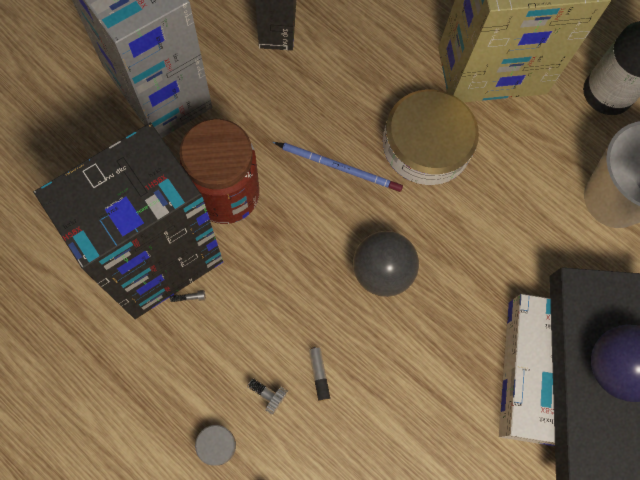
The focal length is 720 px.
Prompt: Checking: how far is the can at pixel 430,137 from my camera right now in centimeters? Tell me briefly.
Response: Roughly 64.8 cm.

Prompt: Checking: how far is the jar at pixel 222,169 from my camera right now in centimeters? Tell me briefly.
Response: Roughly 56.4 cm.

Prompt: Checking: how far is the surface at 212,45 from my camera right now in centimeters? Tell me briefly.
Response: Roughly 70.8 cm.

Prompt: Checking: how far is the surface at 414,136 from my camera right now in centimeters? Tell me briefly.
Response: Roughly 64.8 cm.

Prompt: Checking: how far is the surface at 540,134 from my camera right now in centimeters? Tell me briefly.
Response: Roughly 69.3 cm.

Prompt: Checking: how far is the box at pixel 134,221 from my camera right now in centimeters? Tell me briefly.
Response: Roughly 47.3 cm.

